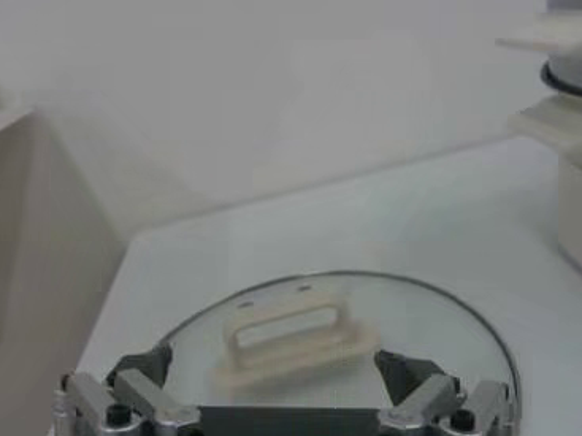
What's the distance to pixel [403, 100] from the camera position? about 67.4 cm
What's the distance to pixel [474, 348] from the camera position? about 36.8 cm
What's the distance to pixel [570, 15] from the camera position? about 32.7 cm
What's the distance to pixel [314, 194] from the camera position? about 67.7 cm
